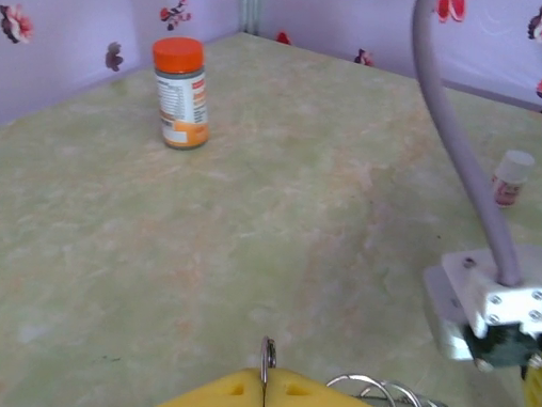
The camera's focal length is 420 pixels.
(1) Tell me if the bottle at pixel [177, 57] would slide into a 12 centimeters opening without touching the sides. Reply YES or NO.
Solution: YES
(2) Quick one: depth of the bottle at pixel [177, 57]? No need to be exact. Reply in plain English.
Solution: About 41 centimeters from the camera.
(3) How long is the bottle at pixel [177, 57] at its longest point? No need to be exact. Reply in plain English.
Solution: It's 11 centimeters long.
